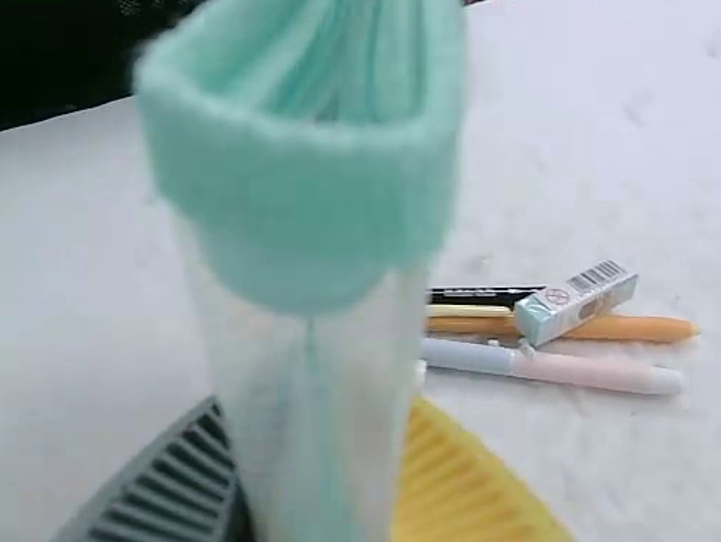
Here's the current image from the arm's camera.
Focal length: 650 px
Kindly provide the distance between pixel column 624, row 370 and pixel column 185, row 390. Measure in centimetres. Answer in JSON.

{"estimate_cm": 19.1}

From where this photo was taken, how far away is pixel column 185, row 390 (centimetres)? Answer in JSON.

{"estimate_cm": 29.2}

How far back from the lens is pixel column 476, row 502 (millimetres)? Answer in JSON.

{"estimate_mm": 123}

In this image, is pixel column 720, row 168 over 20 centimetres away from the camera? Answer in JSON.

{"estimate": true}

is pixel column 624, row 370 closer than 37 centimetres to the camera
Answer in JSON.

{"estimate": true}

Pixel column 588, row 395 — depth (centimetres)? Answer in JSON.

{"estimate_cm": 28.4}

